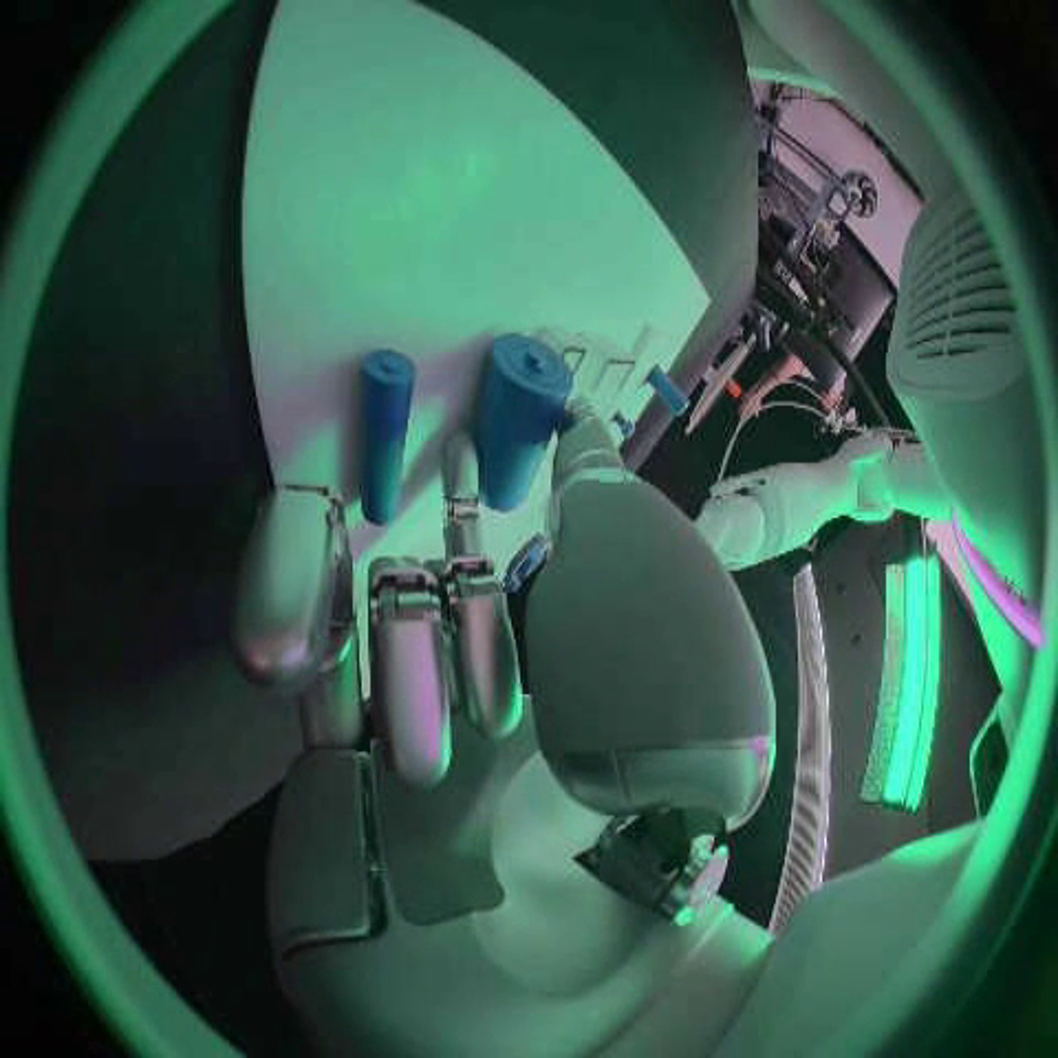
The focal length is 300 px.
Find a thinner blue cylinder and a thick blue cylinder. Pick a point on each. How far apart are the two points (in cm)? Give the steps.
Thinner blue cylinder: at (386, 430), depth ≈ 7.7 cm
Thick blue cylinder: at (523, 417), depth ≈ 11.2 cm
Difference across the image ≈ 4.1 cm
Depth difference = 11.2 - 7.7 = 3.5 cm
Straight-line distance = √(difference across the image² + depth difference²) = √(4.1² + 3.5²) = 5.4 cm
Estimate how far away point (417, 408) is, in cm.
10.2
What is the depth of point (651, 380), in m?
0.24
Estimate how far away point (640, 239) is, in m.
0.12
